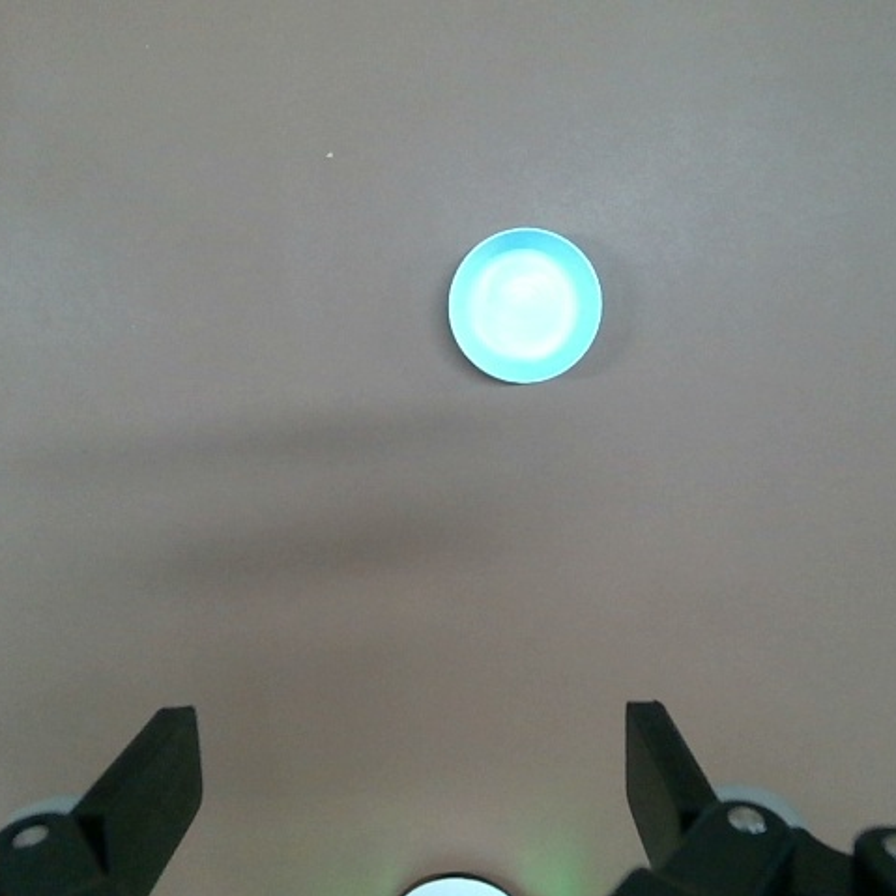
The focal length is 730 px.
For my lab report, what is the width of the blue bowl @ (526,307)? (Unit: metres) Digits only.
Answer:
0.126
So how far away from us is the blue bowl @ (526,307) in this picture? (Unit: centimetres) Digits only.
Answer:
60.6
